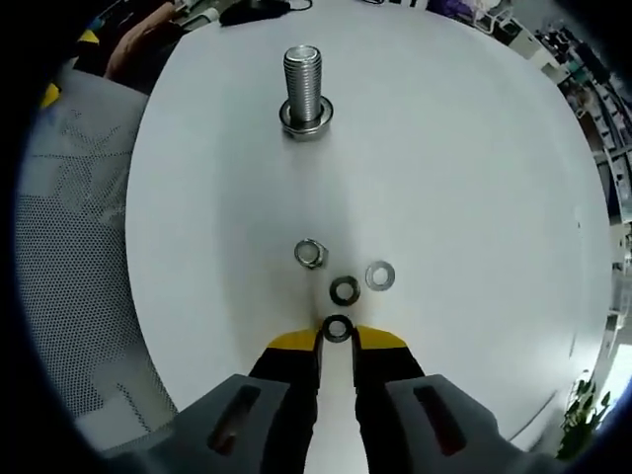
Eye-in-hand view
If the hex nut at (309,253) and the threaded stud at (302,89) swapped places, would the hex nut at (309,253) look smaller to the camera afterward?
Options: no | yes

no

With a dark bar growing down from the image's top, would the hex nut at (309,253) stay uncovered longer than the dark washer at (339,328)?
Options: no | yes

no

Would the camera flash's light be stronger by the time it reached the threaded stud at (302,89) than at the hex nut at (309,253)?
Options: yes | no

yes

